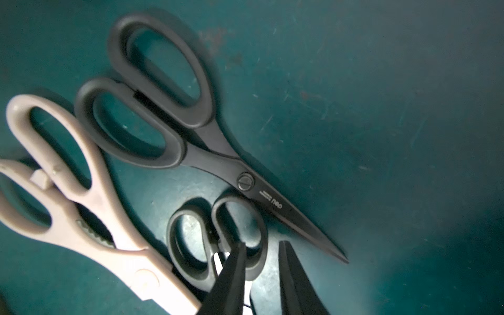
### is the small black-handled scissors at [218, 239] left of the jaws
Write 1 for yes and 0 for no.
1

### Give the along-axis distance from the fingertip plane to the small black-handled scissors at [218, 239].
1.5 centimetres.

